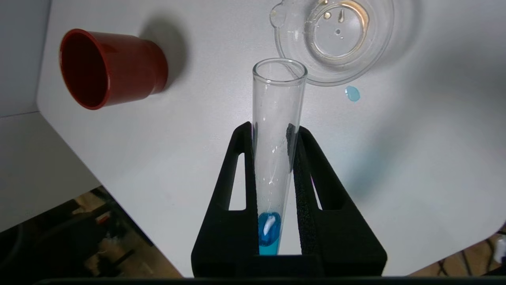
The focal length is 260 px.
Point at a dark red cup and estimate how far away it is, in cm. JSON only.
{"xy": [113, 64], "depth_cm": 25.2}
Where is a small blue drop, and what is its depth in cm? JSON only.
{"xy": [352, 92], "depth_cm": 24.0}
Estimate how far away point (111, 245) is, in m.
2.115
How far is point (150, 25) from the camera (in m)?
0.327
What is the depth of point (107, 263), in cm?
216.0
